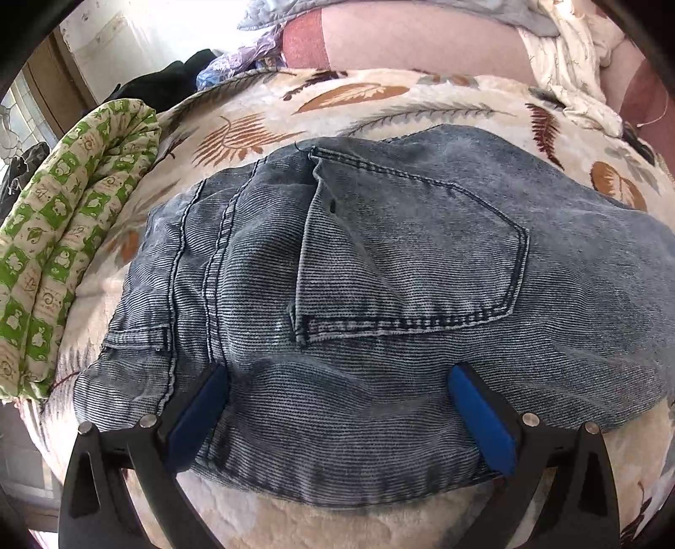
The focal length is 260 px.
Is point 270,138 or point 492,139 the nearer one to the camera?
point 492,139

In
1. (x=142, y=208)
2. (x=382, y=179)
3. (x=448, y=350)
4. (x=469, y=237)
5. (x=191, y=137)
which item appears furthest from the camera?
(x=191, y=137)

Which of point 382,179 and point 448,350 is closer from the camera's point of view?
point 448,350

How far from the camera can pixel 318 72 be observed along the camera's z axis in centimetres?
36.5

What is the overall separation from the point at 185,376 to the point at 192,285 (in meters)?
0.045

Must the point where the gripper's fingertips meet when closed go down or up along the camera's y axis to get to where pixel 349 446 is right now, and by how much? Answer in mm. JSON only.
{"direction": "down", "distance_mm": 20}

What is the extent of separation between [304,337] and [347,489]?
6.1 centimetres

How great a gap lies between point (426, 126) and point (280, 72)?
13.32 inches

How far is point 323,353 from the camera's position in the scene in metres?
0.096

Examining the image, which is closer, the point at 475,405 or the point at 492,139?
the point at 475,405

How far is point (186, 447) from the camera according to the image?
0.062 m

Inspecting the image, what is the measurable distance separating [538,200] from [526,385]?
13.2 cm

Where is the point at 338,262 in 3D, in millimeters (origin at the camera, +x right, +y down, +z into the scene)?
(1, -12, 105)

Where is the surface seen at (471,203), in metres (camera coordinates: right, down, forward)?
(0.084, -0.055, 0.139)

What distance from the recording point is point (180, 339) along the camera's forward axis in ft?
0.358

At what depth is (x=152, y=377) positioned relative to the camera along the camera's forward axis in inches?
4.06

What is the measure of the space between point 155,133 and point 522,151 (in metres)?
0.510

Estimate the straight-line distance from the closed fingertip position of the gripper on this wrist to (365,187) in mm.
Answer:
95

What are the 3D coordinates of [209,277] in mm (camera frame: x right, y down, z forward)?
(-62, -7, 115)

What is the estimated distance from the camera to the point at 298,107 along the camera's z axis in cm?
31.0

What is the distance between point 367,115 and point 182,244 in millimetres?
263

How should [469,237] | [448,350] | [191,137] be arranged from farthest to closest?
[191,137]
[469,237]
[448,350]

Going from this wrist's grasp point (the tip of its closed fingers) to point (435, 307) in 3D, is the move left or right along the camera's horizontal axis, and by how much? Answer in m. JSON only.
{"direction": "right", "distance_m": 0.041}

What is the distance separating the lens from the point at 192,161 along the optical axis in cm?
28.0

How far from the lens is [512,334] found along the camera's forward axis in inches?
3.76

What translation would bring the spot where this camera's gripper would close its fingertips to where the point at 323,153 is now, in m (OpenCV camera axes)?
(-0.008, -0.122, 0.016)

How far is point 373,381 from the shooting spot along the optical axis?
9.4 cm
